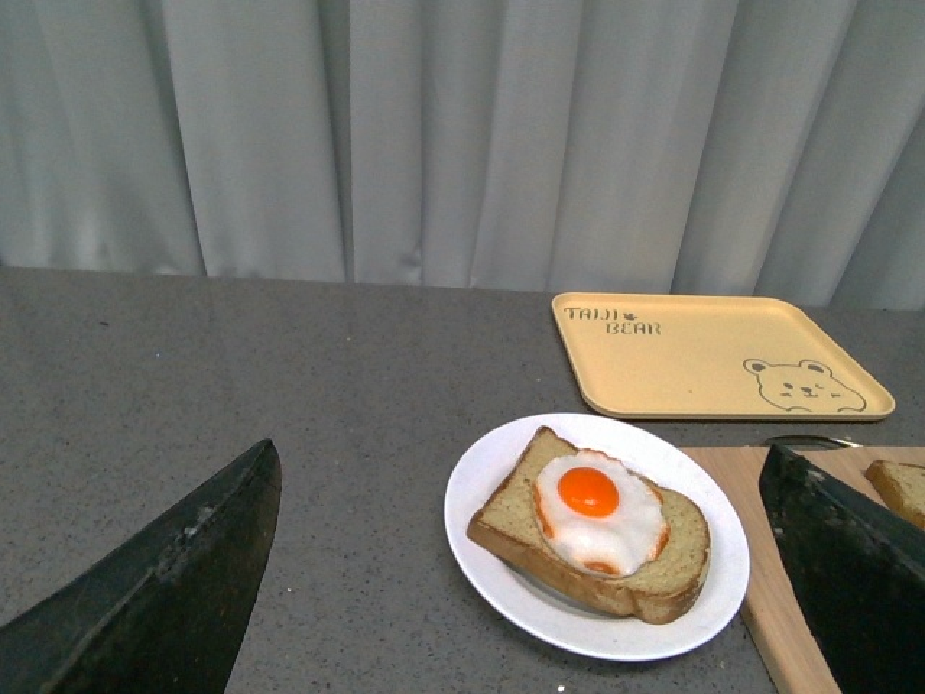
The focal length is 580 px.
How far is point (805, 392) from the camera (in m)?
0.585
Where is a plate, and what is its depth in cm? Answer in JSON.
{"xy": [538, 607], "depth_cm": 34.0}
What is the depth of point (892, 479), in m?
0.454
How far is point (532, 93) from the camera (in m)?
0.597
